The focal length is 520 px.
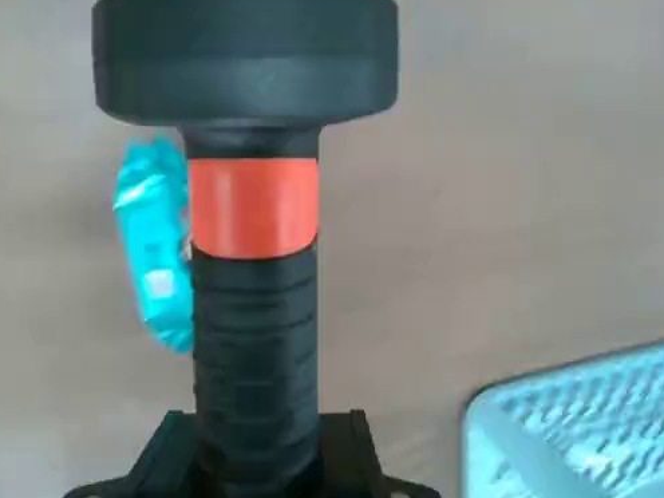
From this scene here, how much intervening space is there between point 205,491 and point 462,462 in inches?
14.98

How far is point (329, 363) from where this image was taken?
39.1 centimetres

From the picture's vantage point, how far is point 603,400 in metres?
0.45

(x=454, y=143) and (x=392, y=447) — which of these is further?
(x=392, y=447)

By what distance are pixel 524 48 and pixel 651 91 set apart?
0.12 metres

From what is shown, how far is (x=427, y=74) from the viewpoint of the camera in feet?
1.18

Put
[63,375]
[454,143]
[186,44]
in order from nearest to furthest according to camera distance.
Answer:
[186,44]
[63,375]
[454,143]

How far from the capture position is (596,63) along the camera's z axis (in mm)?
396

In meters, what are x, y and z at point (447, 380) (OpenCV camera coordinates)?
(0.094, 0.108, 0.426)

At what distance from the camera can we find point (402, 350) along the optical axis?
0.41m

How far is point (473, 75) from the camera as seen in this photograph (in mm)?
370

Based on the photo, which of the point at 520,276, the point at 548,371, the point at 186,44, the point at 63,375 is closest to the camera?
the point at 186,44

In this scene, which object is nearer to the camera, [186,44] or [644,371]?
[186,44]

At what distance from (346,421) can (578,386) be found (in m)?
0.37

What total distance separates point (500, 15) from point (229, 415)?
353 millimetres

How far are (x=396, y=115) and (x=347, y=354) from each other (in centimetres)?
17.7

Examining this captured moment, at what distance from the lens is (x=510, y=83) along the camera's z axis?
38.0 centimetres

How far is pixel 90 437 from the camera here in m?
0.35

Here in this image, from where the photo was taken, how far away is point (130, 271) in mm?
331

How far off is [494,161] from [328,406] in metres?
0.22

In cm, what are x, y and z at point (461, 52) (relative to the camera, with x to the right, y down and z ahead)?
(8.7, -13.3, 36.3)

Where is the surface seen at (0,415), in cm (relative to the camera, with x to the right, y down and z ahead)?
(-22.2, 11.2, 32.7)

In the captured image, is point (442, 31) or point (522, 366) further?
point (522, 366)
